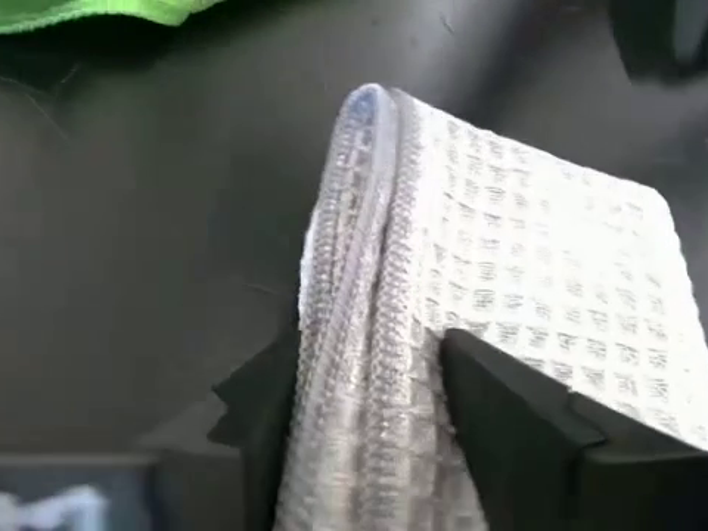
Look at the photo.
Prompt: Point [217, 164] from point [297, 146], distance?
a. 1.0 cm b. 0.5 cm c. 2.1 cm
Response: c

Prompt: So how far away from us is point [217, 164] in this picture?
a. 16.6 cm b. 11.3 cm
Response: b

Prompt: distance camera point [604, 56]
a. 18.6 cm b. 8.8 cm
Response: a

Prompt: what is distance of point [457, 416] to the camera
a. 9.6 cm b. 18.3 cm c. 34.9 cm
Response: a

Prompt: From where this photo was taken, how far away is point [499, 87]?
a. 34.2 cm b. 15.8 cm
Response: b

Prompt: Guess how far point [297, 146] is from the lens.
a. 6.4 cm b. 12.3 cm c. 23.5 cm
Response: b

